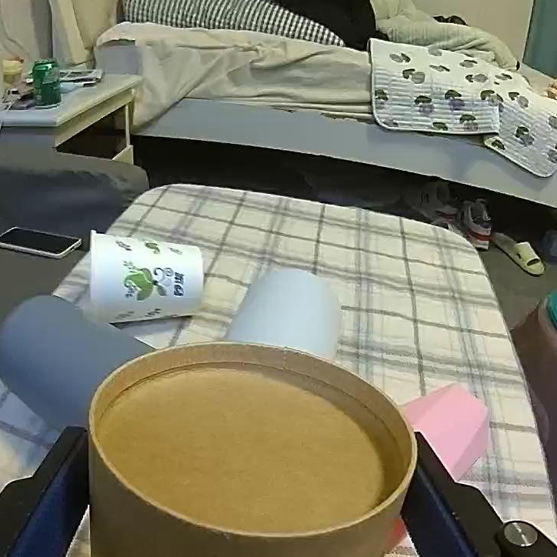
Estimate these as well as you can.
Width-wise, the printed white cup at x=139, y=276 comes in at 0.080 metres.
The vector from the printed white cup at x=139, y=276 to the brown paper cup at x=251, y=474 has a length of 0.243 metres.
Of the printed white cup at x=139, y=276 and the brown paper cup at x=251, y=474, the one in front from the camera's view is the brown paper cup.
